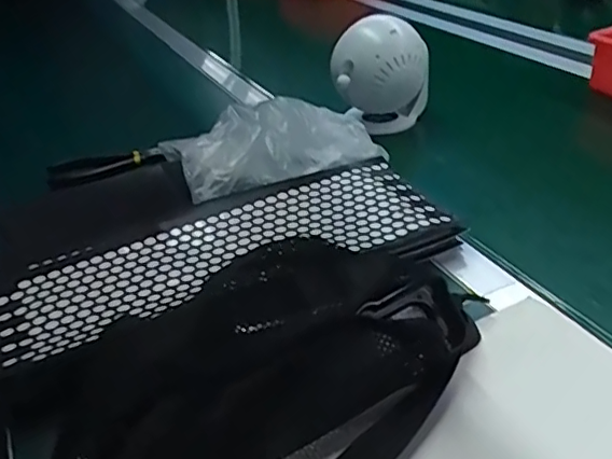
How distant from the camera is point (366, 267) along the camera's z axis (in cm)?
42.8

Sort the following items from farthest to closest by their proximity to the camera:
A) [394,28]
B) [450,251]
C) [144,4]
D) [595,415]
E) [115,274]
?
[144,4] > [394,28] > [450,251] > [115,274] > [595,415]

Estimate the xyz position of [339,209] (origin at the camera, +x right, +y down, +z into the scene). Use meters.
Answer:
(0.030, -0.018, 0.549)

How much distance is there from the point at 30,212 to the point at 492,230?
0.53m

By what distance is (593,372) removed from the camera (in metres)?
0.41

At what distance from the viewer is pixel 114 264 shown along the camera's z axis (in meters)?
0.50

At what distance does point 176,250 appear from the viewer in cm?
51.1

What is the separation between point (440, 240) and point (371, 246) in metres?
0.07

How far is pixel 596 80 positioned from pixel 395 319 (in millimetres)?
581

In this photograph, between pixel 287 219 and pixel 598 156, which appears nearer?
pixel 287 219

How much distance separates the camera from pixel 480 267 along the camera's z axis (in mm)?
562

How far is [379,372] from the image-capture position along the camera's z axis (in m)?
0.39

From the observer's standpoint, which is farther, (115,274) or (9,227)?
(9,227)

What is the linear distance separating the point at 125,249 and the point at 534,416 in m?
0.33

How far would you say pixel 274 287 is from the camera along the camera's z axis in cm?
41.8

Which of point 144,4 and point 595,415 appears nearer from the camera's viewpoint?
point 595,415

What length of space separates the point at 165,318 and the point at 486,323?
0.23 metres

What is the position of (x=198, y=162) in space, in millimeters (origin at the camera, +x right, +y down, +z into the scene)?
(-99, -62, 571)

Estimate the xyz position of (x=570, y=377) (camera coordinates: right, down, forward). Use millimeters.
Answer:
(174, 97, 406)

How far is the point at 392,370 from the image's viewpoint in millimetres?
390

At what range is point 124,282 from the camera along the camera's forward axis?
0.48 m

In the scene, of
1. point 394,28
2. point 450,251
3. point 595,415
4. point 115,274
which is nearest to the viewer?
point 595,415

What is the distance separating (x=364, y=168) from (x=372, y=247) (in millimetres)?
126
